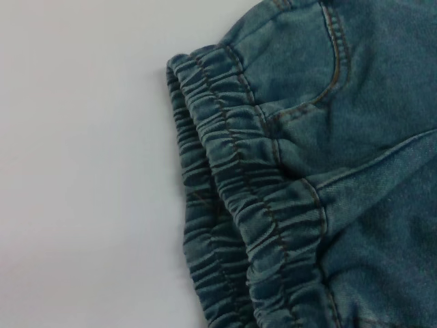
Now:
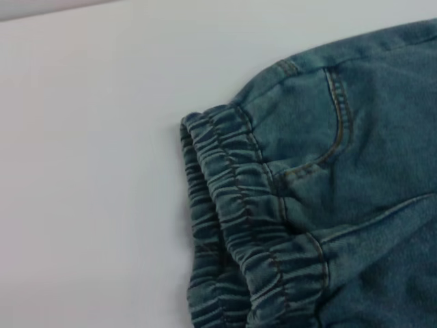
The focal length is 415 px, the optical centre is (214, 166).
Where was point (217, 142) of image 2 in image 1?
[206, 85]
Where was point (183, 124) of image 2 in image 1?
[169, 67]
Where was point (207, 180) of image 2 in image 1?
[196, 125]
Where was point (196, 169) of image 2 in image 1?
[185, 114]
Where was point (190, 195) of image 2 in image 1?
[180, 142]
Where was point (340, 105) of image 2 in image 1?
[337, 41]
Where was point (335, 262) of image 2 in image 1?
[333, 206]
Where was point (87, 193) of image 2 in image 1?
[70, 144]
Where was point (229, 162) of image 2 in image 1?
[219, 105]
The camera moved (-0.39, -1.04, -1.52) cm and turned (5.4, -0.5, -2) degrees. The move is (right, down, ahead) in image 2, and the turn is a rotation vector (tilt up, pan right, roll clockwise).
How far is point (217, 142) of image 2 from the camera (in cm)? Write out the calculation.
In image 1: (206, 85)
Lens distortion: small
Corrected for the turn = (206, 85) rotated by (-5.4, 0.5, 2) degrees = (212, 125)
Shift in y = 125 - 142 = -17 px
Pixels from centre = 125 - 166 = -41 px
Depth = (focal length · move down - pixels from centre · move ahead) / shift = (415 · (-1.04) - (-41) · (-1.52)) / (-17) = (-431.6 - 62.32) / (-17) = -493.92 / (-17) = 29.1 cm
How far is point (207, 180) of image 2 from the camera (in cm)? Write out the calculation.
In image 1: (196, 125)
Lens distortion: small
Corrected for the turn = (196, 125) rotated by (-5.4, 0.5, 2) degrees = (200, 164)
Shift in y = 164 - 180 = -16 px
Pixels from centre = 164 - 166 = -2 px
Depth = (focal length · move down - pixels from centre · move ahead) / shift = (415 · (-1.04) - (-2) · (-1.52)) / (-16) = (-431.6 - 3.04) / (-16) = -434.64 / (-16) = 27.2 cm
